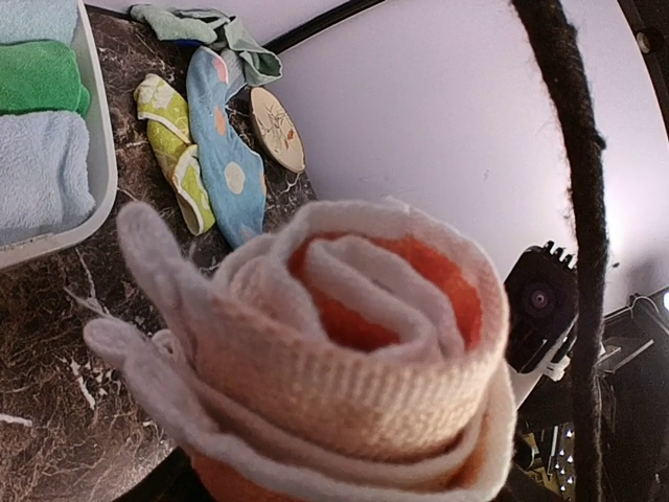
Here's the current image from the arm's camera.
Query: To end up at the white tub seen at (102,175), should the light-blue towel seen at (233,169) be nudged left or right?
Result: left
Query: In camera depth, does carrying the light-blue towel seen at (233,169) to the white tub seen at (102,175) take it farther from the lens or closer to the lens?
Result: closer
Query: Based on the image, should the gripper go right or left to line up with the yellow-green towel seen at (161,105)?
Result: left
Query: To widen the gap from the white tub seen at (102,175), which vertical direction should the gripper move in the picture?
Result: down
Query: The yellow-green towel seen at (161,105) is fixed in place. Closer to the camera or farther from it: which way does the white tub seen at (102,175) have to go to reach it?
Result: farther
